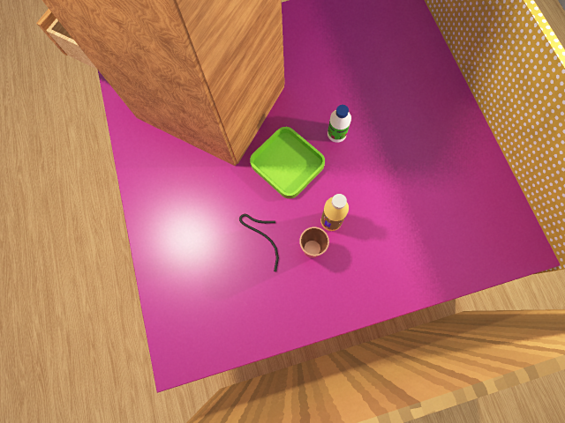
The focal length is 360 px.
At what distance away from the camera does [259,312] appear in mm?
868

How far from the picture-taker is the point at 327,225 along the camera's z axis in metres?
0.871

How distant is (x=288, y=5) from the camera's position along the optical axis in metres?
1.113

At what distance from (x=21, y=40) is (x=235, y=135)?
178.9 cm

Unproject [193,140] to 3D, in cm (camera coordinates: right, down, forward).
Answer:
(-23.1, -18.5, 94.8)

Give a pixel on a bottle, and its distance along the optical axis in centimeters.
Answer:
(335, 212), 78.6 centimeters

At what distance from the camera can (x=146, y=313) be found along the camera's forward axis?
0.876 meters

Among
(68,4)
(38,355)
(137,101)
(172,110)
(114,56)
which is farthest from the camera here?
(38,355)

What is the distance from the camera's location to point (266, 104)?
0.962 meters

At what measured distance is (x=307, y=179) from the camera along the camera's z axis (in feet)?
3.049

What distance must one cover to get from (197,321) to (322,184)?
46.2 cm

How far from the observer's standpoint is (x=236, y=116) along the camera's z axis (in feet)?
2.677

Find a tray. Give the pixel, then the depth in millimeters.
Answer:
(287, 162), 968 millimeters

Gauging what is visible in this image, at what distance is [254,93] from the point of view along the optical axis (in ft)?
2.803

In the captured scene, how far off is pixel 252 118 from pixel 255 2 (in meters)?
0.296

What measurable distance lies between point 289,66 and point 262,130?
0.718ft

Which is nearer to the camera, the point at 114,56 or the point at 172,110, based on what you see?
the point at 114,56

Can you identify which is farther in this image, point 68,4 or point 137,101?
point 137,101

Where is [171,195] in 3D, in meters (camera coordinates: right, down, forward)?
(-0.292, -0.043, 0.957)
